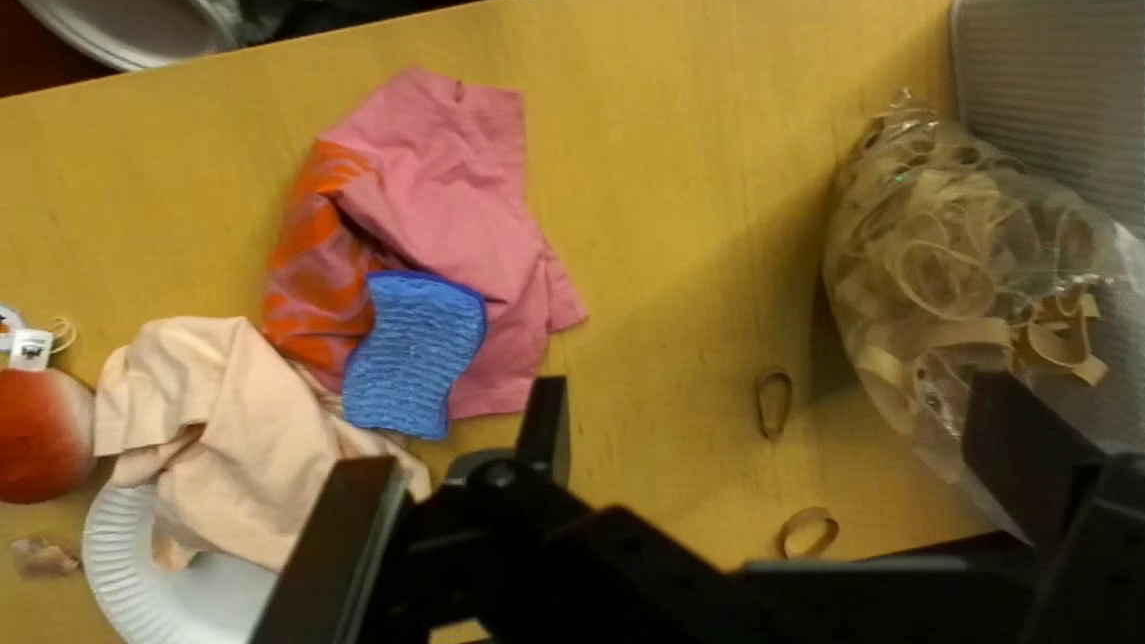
Question: Down or up in the picture: which way must the pink cloth at (450, 194) go to end up at the blue sponge?
Answer: down

Question: Is a finger opening of 0.03 meters too small for the blue sponge? Answer yes or no.
Answer: yes

